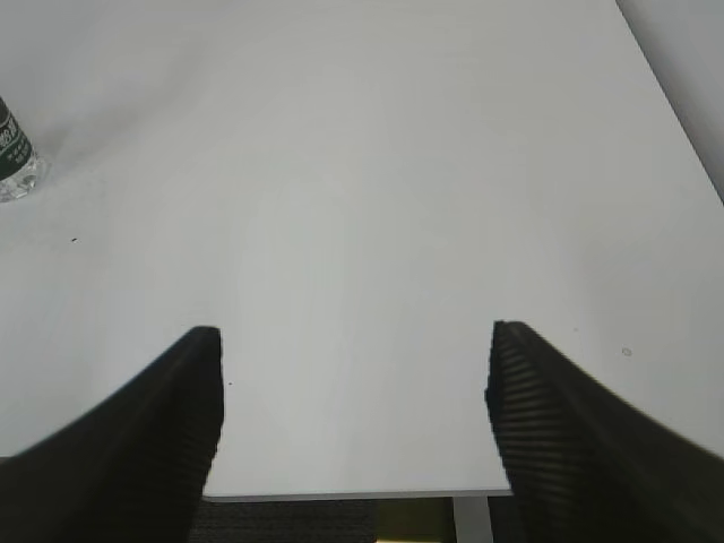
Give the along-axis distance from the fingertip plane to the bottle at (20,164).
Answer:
316 millimeters
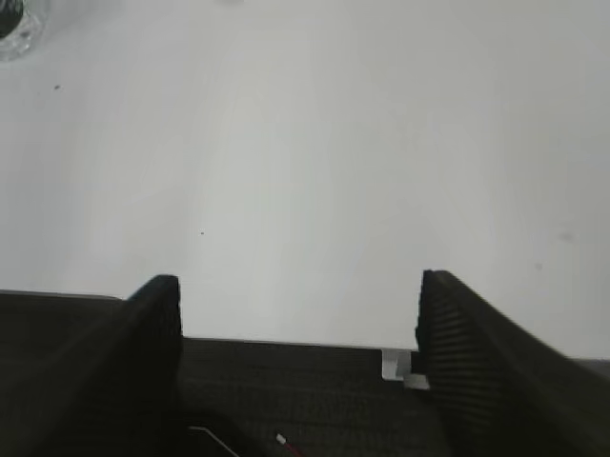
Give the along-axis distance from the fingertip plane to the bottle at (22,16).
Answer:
316 millimeters
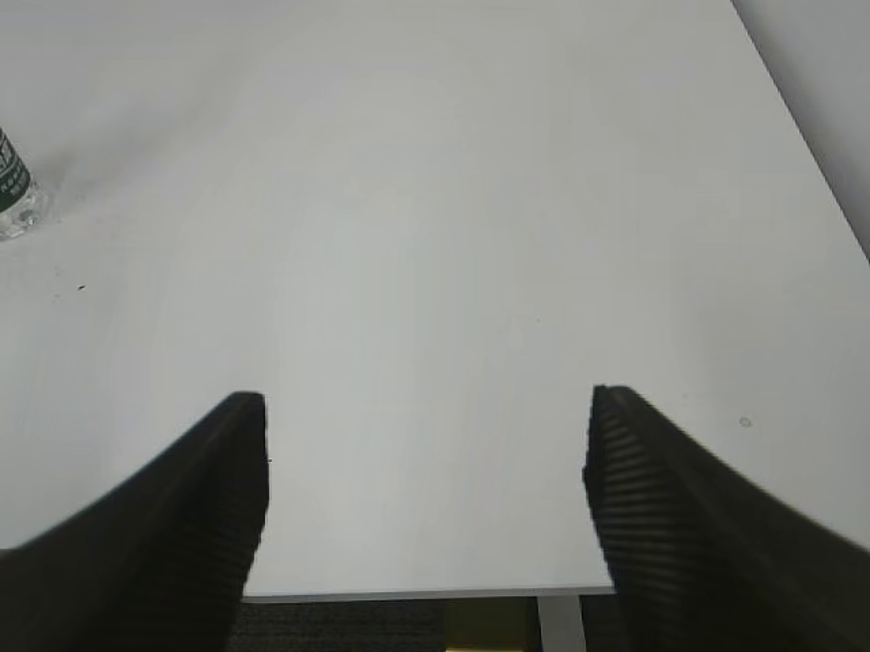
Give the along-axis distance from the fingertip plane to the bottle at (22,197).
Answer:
318 millimeters
